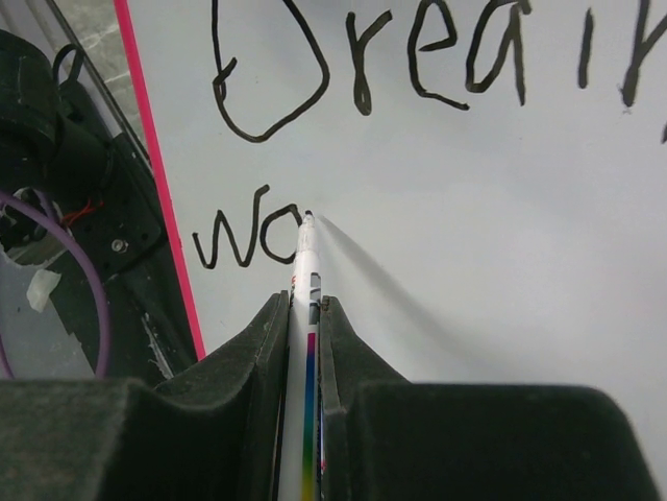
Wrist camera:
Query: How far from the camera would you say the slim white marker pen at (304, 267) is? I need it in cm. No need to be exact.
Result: 16 centimetres
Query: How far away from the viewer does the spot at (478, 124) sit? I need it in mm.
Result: 162 millimetres
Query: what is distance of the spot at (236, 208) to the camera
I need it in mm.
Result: 202 millimetres
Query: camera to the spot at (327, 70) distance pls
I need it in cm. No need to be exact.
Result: 16 centimetres
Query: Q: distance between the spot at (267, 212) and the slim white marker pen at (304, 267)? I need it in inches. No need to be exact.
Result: 2 inches
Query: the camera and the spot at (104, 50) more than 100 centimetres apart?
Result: no
